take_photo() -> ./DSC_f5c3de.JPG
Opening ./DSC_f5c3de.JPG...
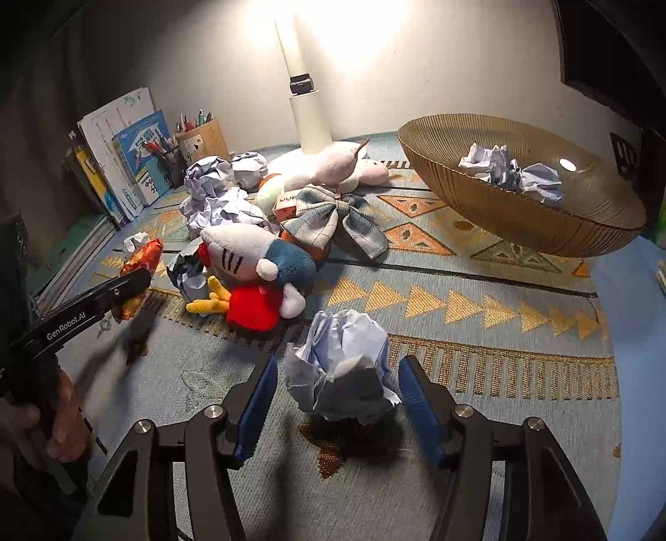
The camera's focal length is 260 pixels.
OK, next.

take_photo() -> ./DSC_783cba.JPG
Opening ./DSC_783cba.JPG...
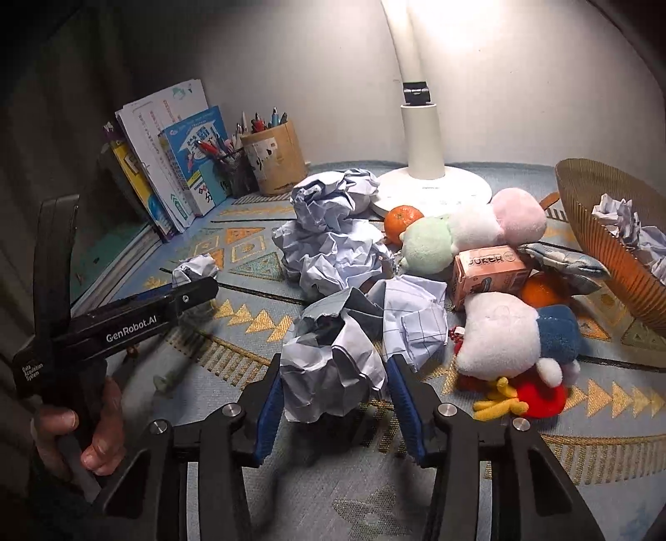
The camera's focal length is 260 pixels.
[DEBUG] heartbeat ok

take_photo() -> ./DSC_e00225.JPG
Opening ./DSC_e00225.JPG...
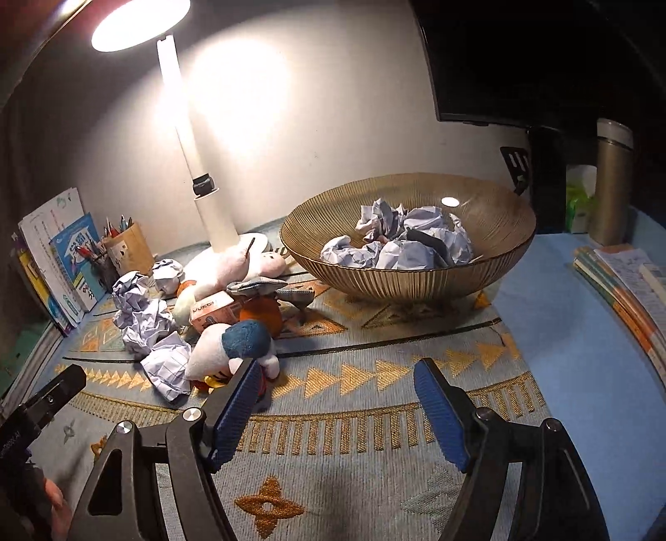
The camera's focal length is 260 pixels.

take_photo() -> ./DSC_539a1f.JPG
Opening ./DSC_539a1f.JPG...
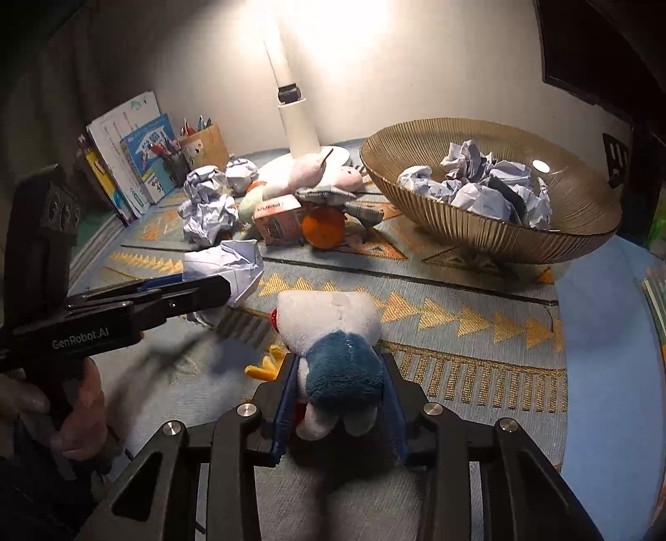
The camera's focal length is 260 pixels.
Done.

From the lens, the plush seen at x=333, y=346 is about 11 centimetres away.
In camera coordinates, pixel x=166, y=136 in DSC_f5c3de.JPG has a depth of 44 centimetres.
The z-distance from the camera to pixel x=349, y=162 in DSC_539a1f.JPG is 35 centimetres.
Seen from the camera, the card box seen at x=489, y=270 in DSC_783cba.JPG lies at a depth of 14 centimetres.
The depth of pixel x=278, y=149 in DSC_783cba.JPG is 36 centimetres.
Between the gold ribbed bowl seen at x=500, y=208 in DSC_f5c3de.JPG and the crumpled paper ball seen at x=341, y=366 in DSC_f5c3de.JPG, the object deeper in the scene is the gold ribbed bowl.
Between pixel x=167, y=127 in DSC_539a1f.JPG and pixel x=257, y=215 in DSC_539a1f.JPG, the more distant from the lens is pixel x=167, y=127 in DSC_539a1f.JPG.
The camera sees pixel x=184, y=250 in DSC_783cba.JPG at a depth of 37 centimetres.
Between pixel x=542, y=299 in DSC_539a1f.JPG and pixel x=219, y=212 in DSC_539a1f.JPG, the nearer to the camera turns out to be pixel x=542, y=299 in DSC_539a1f.JPG.
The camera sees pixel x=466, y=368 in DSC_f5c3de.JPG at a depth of 13 centimetres.
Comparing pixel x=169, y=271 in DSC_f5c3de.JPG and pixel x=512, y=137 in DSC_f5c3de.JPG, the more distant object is pixel x=512, y=137 in DSC_f5c3de.JPG.
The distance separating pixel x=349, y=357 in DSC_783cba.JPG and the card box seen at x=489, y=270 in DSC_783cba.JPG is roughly 10 centimetres.
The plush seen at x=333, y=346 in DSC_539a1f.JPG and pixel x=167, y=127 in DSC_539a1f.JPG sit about 72 centimetres from each other.
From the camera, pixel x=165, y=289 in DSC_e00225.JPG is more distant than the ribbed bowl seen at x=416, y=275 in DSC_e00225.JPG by 18 centimetres.
